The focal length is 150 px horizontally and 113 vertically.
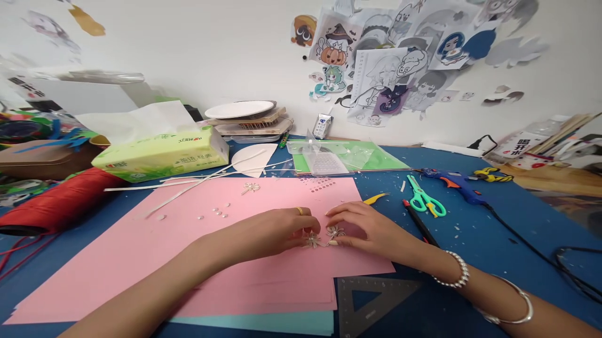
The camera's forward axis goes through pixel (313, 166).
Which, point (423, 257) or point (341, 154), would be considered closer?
point (423, 257)

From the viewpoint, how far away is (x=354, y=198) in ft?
0.962

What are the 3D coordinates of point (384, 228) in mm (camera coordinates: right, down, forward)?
(84, 98, 177)

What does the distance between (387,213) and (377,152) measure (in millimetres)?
259

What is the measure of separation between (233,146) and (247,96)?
38.9cm

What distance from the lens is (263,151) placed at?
39.4 centimetres

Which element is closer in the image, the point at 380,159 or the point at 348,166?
the point at 348,166

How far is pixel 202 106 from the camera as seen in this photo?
22.59 inches

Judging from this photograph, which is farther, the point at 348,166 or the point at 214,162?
the point at 348,166

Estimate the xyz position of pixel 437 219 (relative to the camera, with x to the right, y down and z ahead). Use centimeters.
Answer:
(22.6, 13.0, 27.3)

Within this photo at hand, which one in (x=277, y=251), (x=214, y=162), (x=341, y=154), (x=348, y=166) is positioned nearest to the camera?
(x=277, y=251)

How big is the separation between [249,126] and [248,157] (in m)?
0.146

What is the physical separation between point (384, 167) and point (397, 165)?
4.8 centimetres

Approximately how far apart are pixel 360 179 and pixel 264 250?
0.260 meters

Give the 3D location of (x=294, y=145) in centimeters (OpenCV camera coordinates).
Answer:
(-5.6, -8.1, 42.6)

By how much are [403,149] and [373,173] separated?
269 millimetres

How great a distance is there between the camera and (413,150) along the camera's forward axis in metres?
0.530

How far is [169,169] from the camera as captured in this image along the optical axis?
0.289m

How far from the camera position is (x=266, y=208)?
25.7cm

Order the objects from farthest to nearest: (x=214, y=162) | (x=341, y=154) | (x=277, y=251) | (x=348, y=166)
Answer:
(x=341, y=154) > (x=348, y=166) > (x=214, y=162) > (x=277, y=251)

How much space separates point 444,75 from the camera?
40.7 cm

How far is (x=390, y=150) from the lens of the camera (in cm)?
54.2

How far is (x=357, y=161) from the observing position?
378 millimetres
